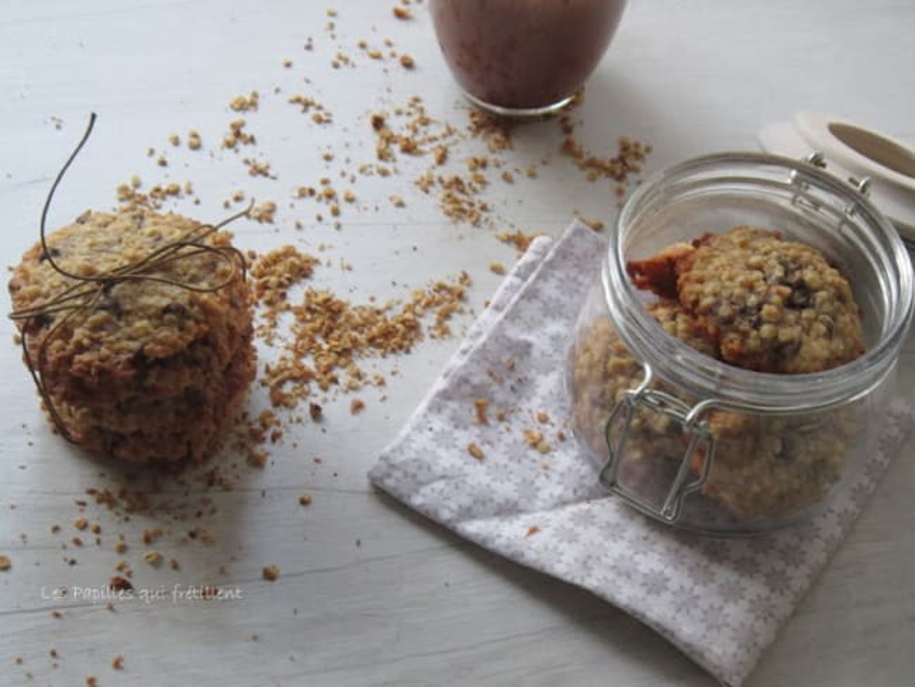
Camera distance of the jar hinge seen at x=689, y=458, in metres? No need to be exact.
0.50
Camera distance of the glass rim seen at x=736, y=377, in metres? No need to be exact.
0.48
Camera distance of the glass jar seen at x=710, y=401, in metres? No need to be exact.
0.49
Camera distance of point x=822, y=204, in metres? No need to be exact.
0.56
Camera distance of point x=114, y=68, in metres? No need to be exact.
0.66
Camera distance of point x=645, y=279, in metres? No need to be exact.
0.54
